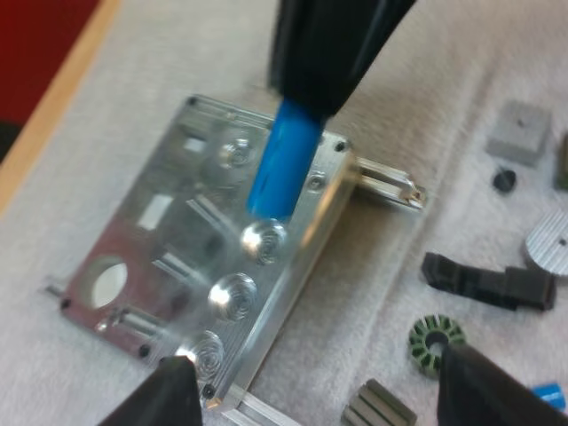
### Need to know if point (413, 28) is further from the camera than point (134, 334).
yes

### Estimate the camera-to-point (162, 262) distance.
around 44.5 cm

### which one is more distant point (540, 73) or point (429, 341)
point (540, 73)

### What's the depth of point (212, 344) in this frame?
around 40.6 cm

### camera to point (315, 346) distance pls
around 43.6 cm

